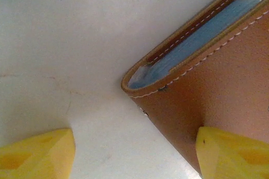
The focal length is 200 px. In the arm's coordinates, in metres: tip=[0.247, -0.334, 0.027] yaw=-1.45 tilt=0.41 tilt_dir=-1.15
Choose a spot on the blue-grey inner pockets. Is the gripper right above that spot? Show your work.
Blue-grey inner pockets: pixel (198, 38)
Spot straight below the gripper: (127, 126)
Gap right in the image ≈ 0.028 m
Gap up in the image ≈ 0.044 m
Image right, in the arm's axes = (cos(yaw), sin(yaw)) = (cos(-1.45), sin(-1.45)) = (0.121, -0.993)
Image up, in the arm's axes = (-sin(yaw), cos(yaw)) = (0.993, 0.121)
Move = gap right × image right + gap up × image up = 0.028 × (0.121, -0.993) + 0.044 × (0.993, 0.121) = (0.047, -0.022) m
Goal = tip + move = (0.247, -0.334) + (0.047, -0.022) = (0.294, -0.356) m
Distance to move = √(0.047² + (-0.022)²) = 0.052 m
Lined up (within 0.02 m)? 0.052 ≥ 0.02, so no
